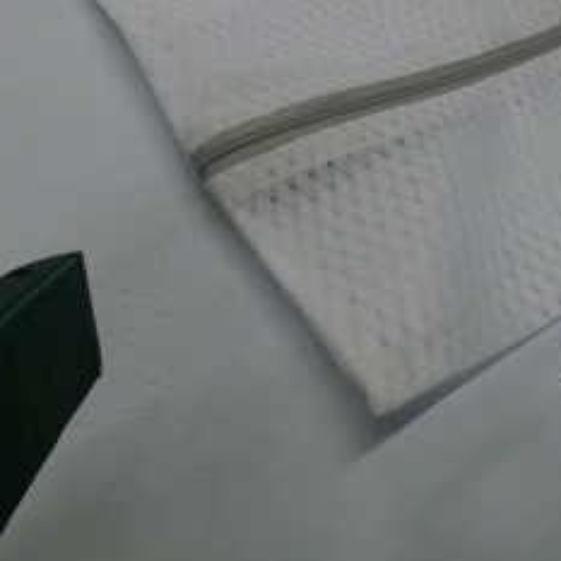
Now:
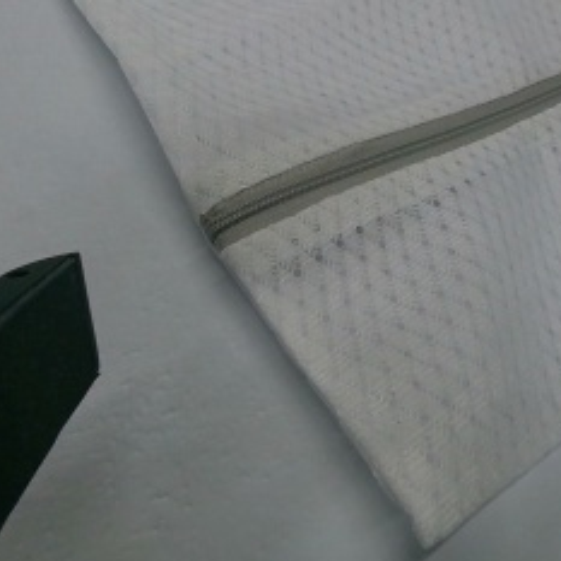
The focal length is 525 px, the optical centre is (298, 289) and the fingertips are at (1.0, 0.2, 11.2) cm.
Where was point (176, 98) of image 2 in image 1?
[171, 59]
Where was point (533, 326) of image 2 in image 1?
[489, 246]
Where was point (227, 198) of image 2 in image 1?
[213, 137]
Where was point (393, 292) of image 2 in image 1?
[359, 214]
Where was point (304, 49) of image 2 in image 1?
[289, 22]
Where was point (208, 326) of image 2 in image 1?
[195, 247]
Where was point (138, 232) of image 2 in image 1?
[137, 171]
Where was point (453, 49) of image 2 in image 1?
[427, 19]
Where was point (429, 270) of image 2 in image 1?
[392, 196]
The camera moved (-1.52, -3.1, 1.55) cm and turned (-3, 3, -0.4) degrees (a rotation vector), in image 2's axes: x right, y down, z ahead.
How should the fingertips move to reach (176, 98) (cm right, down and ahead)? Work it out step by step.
Same point in image 1: (171, 59)
Lens distortion: small
With the camera's turn undone = (171, 59) rotated by (3, -3, 0.4) degrees = (140, 21)
Disparity in y = 21 - 98 = -77 px
Pixels from centre = 21 - 289 = -268 px
Depth = (focal length × move down - pixels from centre × move ahead) / disparity = (525 × (-3.1) - (-268) × 1.55) / (-77) = (-1627.5 - (-415.4)) / (-77) = -1212.1 / (-77) = 15.7 cm
Right of the camera = (x - centre x) × depth / focal length = (176 - 298) × 15.7 / 525 = -3.6 cm
Down from the camera = (y - centre y) × depth / focal length = (98 - 289) × 15.7 / 525 = -5.7 cm
Offset = (right, down, depth) - fingertips = (-3.6, -5.7, 15.7) - (1.0, 0.2, 11.2) = (-4.6, -5.9, 4.5) cm
Would the fingertips close on that exact spot? no
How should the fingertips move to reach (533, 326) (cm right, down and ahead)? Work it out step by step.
Same point in image 1: (489, 246)
Lens distortion: small
With the camera's turn undone = (489, 246) rotated by (3, -3, 0.4) degrees = (460, 220)
Disparity in y = 220 - 326 = -106 px
Pixels from centre = 220 - 289 = -69 px
Depth = (focal length × move down - pixels from centre × move ahead) / disparity = (525 × (-3.1) - (-69) × 1.55) / (-106) = (-1627.5 - (-106.95)) / (-106) = -1520.55 / (-106) = 14.3 cm
Right of the camera = (x - centre x) × depth / focal length = (533 - 298) × 14.3 / 525 = 6.4 cm
Down from the camera = (y - centre y) × depth / focal length = (326 - 289) × 14.3 / 525 = 1.0 cm
Offset = (right, down, depth) - fingertips = (6.4, 1.0, 14.3) - (1.0, 0.2, 11.2) = (5.4, 0.8, 3.1) cm
Would the fingertips close on that exact spot? no
